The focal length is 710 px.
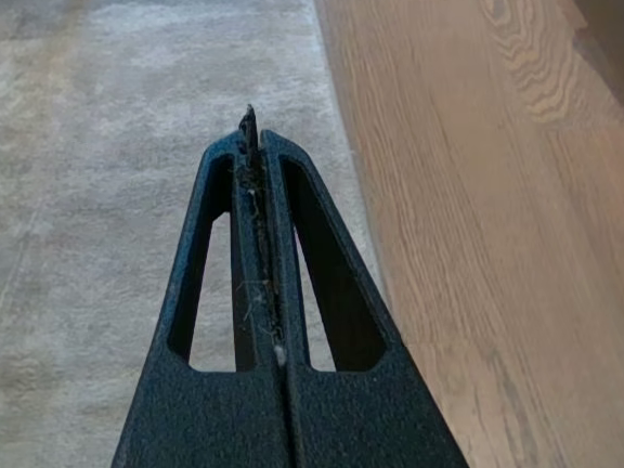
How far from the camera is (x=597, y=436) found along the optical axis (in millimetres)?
804

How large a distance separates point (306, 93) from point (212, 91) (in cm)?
14.4

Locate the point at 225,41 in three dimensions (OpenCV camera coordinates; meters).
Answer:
(-0.145, -0.319, 1.137)

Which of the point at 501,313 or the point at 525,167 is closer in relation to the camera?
the point at 501,313

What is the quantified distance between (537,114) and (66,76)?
0.725 meters

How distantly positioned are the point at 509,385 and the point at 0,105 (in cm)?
82.1

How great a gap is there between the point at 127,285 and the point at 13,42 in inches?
21.46

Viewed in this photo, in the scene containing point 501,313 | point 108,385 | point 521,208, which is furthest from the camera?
point 521,208

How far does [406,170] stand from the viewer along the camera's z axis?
99.9 centimetres

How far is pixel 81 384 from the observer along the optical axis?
789 mm

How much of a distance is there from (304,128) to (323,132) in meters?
0.040

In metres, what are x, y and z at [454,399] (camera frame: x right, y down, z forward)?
(0.151, 0.181, 0.818)

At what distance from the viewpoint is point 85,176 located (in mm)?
962

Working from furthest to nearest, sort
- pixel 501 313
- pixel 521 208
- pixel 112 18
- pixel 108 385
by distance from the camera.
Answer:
pixel 112 18
pixel 521 208
pixel 501 313
pixel 108 385

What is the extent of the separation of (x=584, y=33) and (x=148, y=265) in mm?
793

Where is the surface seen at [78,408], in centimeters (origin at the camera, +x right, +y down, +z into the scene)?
(-26.7, 20.0, 77.2)

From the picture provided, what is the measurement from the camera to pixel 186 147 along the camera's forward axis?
3.182 feet

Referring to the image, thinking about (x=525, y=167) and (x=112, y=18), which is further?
(x=112, y=18)

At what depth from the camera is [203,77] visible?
1088mm

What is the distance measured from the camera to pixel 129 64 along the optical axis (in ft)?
3.603

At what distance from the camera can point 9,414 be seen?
764 millimetres

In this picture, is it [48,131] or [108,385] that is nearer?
[108,385]

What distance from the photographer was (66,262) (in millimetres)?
880
